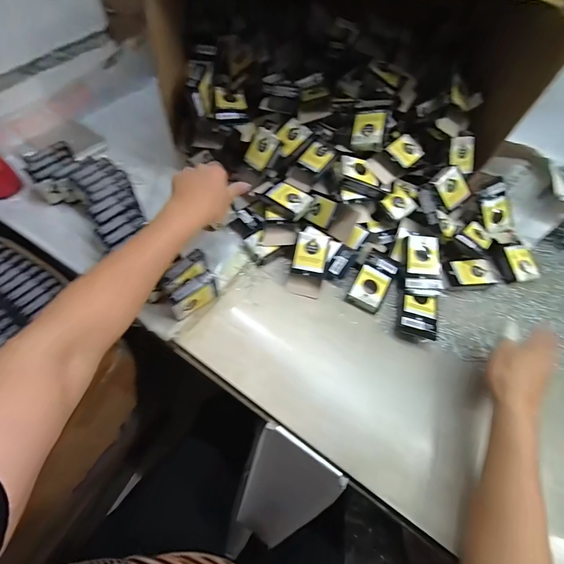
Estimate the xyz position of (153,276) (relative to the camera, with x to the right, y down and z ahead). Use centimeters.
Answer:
(-14.8, -0.7, 34.6)

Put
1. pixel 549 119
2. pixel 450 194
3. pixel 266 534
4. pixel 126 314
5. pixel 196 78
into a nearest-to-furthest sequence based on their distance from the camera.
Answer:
pixel 126 314 < pixel 266 534 < pixel 196 78 < pixel 450 194 < pixel 549 119

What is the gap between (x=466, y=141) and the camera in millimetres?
543

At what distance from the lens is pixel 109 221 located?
1.500 ft

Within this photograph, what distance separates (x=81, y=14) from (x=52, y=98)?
7.32 inches

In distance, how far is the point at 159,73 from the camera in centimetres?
42.9

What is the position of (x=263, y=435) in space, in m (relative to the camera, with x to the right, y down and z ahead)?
(-0.025, 0.202, 0.399)

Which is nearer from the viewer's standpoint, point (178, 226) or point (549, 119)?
point (178, 226)

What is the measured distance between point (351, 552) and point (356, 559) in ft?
0.065

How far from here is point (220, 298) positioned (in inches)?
18.52

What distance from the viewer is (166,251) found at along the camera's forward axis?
35.7cm

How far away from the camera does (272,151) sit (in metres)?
0.511

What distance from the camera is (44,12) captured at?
1.844 feet

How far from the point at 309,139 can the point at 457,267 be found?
332 millimetres

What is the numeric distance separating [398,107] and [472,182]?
0.260m

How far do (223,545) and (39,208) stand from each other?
66.7 cm

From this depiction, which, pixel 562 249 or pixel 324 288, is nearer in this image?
pixel 324 288

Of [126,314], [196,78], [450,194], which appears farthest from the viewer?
[450,194]

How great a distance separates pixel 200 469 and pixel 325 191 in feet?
1.883

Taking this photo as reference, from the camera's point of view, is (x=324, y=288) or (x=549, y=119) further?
(x=549, y=119)

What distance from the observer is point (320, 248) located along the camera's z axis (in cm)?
47.7

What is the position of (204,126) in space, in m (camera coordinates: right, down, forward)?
(-0.129, -0.259, 0.503)

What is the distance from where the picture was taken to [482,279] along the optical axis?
0.497m
